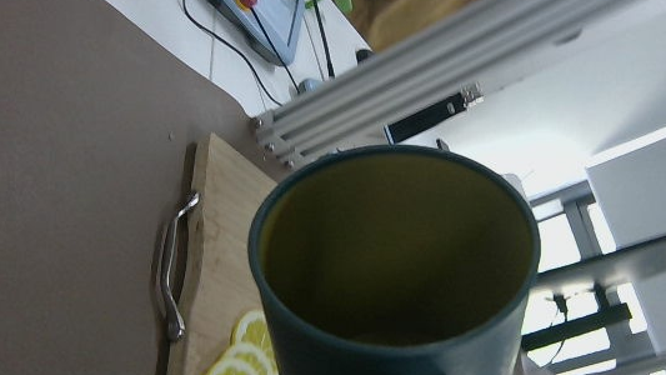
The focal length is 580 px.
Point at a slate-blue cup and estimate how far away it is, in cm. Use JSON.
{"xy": [394, 255], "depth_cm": 19.0}
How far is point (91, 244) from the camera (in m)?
0.364
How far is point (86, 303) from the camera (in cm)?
34.4
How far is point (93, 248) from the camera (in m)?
0.364
